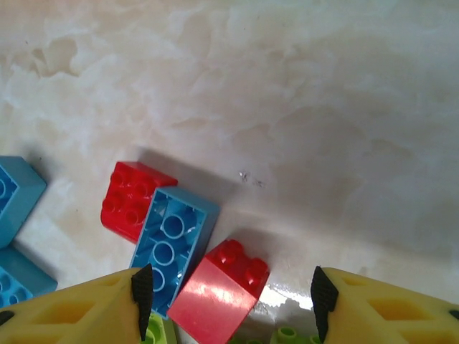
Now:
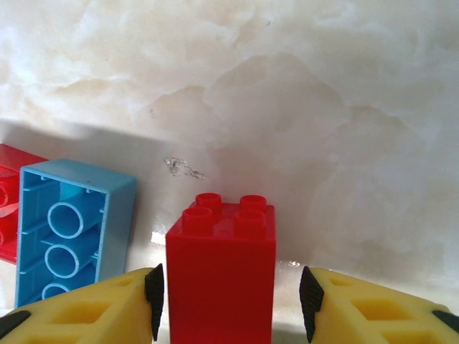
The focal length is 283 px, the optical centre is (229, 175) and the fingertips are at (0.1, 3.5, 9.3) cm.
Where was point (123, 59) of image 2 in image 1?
[219, 106]
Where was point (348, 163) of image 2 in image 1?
[371, 179]
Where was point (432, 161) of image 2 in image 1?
[434, 180]
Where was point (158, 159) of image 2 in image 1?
[234, 172]
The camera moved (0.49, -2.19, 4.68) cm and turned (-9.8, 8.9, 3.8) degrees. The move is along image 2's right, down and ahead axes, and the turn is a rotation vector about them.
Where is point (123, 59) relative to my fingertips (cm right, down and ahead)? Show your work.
Match in image 1: (219, 106)
Lens distortion: small
Without the rotation = (219, 106) rotated by (9.8, -8.9, -3.8) degrees = (166, 52)
Disparity in x = 166 - 123 = 43 px
Pixels from centre = 166 - 229 = -63 px
Depth = (focal length * move right - pixels from centre * move ahead) / disparity = (283 * 0.49 - (-63) * 4.68) / 43 = (138.67 - (-294.84)) / 43 = 433.51 / 43 = 10.1 cm
Right of the camera = (x - centre x) * depth / focal length = (123 - 229) * 10.1 / 283 = -3.8 cm
Down from the camera = (y - centre y) * depth / focal length = (59 - 175) * 10.1 / 283 = -4.1 cm
From the fingertips = (right, down, depth) - fingertips = (-3.8, -4.1, 10.1) - (0.1, 3.5, 9.3) = (-3.9, -7.6, 0.8) cm
Between the fingers? no
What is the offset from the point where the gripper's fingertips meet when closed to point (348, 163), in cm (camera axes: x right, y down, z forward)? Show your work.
Match in image 1: (371, 179)
Lens distortion: small
Without the rotation = (371, 179) rotated by (9.8, -8.9, -3.8) degrees = (320, 124)
Disparity in y = 124 - 163 = -39 px
Pixels from centre = 124 - 175 = -51 px
Depth = (focal length * move down - pixels from centre * move ahead) / disparity = (283 * (-2.19) - (-51) * 4.68) / (-39) = (-619.77 - (-238.68)) / (-39) = -381.09 / (-39) = 9.8 cm
Right of the camera = (x - centre x) * depth / focal length = (348 - 229) * 9.8 / 283 = 4.1 cm
Down from the camera = (y - centre y) * depth / focal length = (163 - 175) * 9.8 / 283 = -0.4 cm
From the fingertips = (right, down, depth) - fingertips = (4.1, -0.4, 9.8) - (0.1, 3.5, 9.3) = (4.0, -3.9, 0.5) cm
Between the fingers? no
